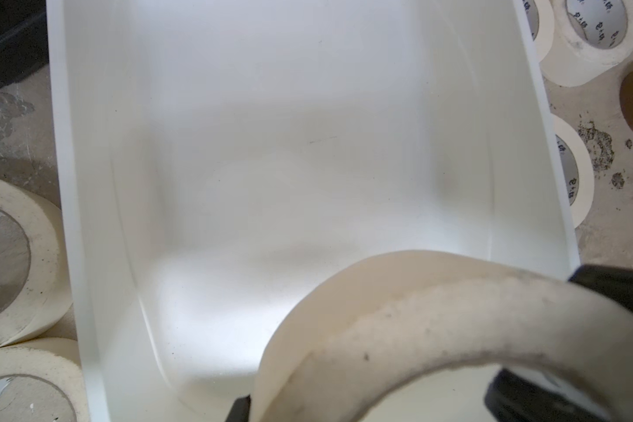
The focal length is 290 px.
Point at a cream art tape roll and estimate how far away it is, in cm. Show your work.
Location: (576, 162)
Opposite edges: (568, 124), (586, 215)
Apparent size = √((586 − 568)² + (215 − 124)²) = 93 px
Real size ≈ 8.8 cm
Depth = focal length × real size / apparent size = 290 × 8.8 / 93 = 27.4 cm
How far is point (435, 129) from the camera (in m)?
0.301
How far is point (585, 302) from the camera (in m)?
0.062
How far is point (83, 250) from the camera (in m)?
0.159
